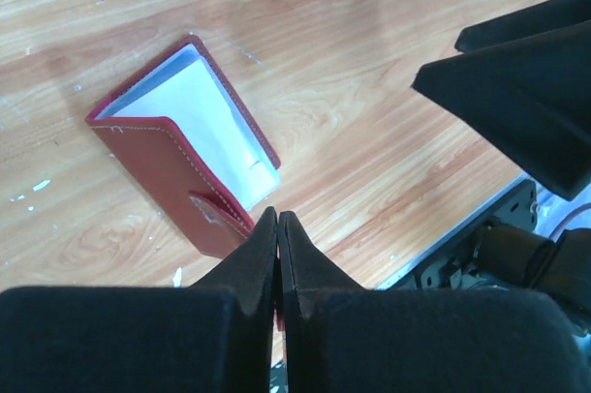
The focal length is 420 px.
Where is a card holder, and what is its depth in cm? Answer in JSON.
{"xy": [155, 161], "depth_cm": 20.4}
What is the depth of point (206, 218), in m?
0.22
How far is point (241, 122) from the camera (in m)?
0.25
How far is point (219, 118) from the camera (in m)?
0.24
